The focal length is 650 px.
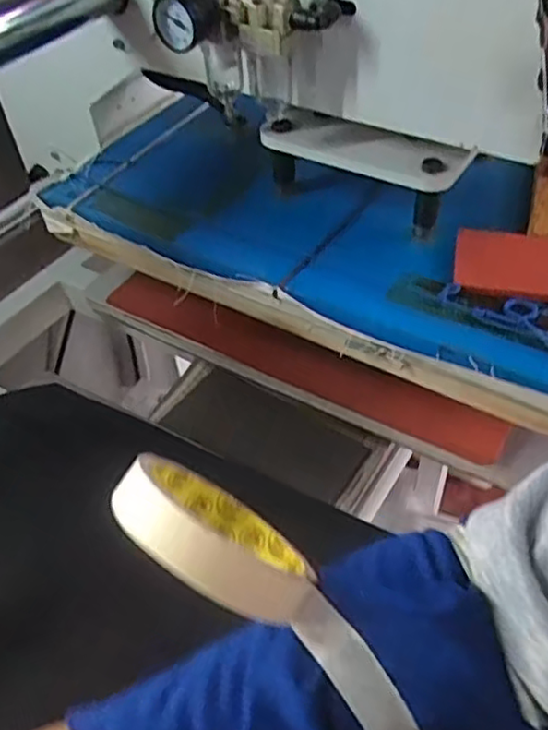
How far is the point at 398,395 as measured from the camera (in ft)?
1.99

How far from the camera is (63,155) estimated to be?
829mm

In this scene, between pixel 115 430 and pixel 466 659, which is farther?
pixel 115 430

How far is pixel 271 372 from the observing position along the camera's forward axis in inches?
26.98

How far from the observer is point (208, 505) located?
308mm

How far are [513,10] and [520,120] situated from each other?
81mm

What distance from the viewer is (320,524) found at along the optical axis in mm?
533

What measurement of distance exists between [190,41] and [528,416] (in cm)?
38.5

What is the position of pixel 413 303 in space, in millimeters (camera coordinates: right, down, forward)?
(115, -51, 537)

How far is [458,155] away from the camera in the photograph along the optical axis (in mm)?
535

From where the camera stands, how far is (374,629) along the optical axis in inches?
9.39

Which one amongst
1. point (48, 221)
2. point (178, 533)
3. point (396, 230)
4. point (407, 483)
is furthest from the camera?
point (407, 483)

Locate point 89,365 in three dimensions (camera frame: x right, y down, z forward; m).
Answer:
(-0.371, 0.000, 1.329)

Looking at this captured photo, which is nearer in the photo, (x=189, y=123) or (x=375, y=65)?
(x=375, y=65)

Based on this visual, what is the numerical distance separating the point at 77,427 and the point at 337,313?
9.87 inches

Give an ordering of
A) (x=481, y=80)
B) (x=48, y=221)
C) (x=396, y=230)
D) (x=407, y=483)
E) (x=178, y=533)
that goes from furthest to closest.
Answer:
(x=407, y=483), (x=48, y=221), (x=396, y=230), (x=481, y=80), (x=178, y=533)

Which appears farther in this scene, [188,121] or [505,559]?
[188,121]

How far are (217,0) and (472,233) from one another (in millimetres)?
285

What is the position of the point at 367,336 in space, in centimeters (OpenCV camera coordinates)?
(7.7, -2.3, 53.3)

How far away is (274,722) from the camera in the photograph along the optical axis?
0.23 metres

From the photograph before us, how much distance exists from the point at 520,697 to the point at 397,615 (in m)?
0.05

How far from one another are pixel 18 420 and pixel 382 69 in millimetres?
433

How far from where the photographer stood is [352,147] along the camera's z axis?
577 millimetres
